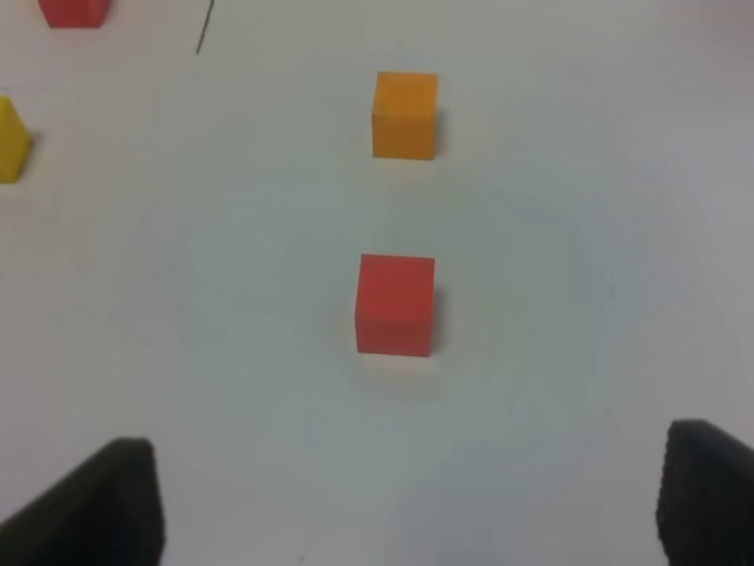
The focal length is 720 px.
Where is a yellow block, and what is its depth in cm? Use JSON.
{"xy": [14, 136], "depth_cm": 47.2}
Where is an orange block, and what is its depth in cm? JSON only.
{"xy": [404, 109], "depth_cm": 45.3}
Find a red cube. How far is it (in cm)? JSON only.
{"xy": [396, 283], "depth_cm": 37.5}
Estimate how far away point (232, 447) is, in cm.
36.8
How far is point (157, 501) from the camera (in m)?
0.119
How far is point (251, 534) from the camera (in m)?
0.343
